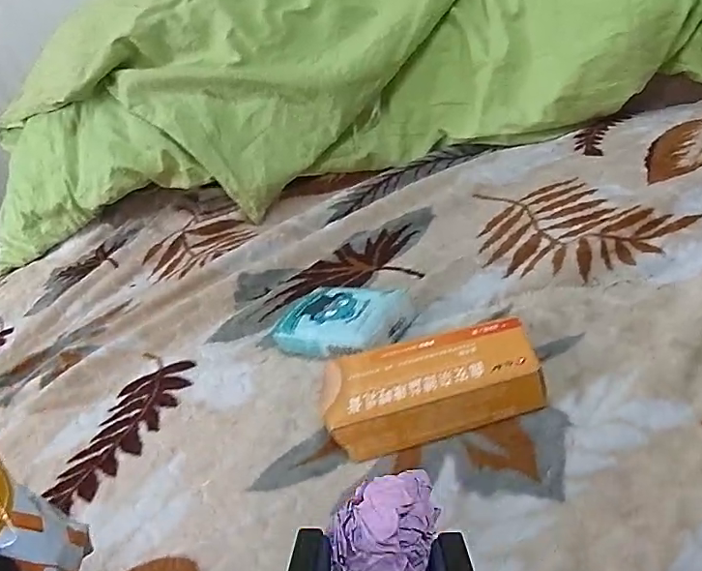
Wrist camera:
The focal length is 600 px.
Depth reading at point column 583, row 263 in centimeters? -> 35.1 centimeters
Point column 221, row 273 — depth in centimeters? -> 49.3 centimeters
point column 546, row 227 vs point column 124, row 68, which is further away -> Point column 124, row 68
